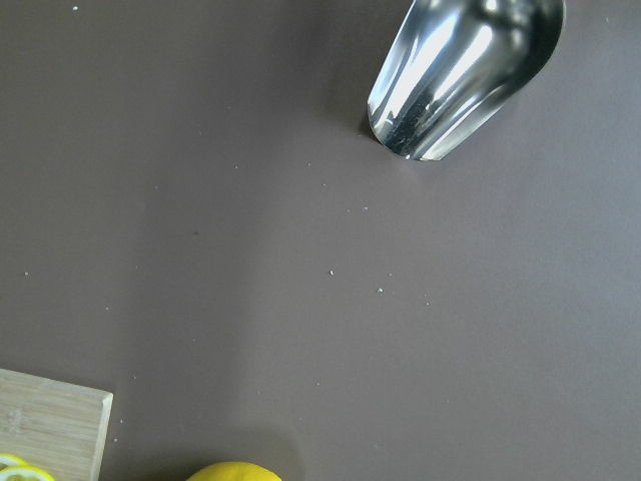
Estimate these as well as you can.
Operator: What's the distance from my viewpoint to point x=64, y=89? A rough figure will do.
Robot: 0.34 m or so.
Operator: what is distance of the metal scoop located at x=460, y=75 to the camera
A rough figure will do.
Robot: Looks like 0.32 m.
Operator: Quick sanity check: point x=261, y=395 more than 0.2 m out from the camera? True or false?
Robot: True
